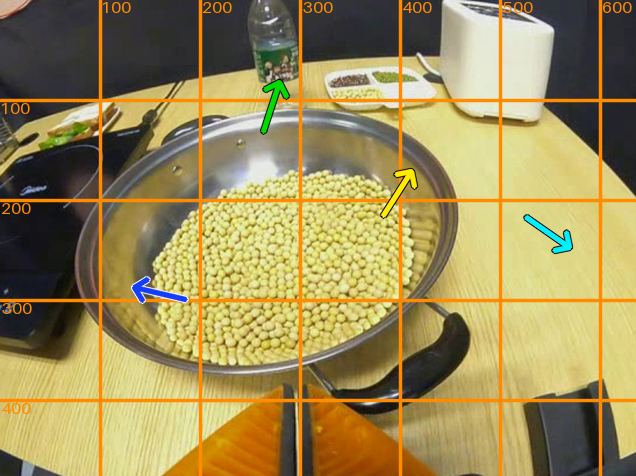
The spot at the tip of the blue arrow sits 25.4 centimetres from the camera.
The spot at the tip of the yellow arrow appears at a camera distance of 28.0 centimetres.
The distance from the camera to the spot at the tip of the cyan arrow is 27.5 centimetres.
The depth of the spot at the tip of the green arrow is 46.4 centimetres.
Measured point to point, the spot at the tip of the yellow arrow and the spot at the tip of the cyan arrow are 16.5 centimetres apart.
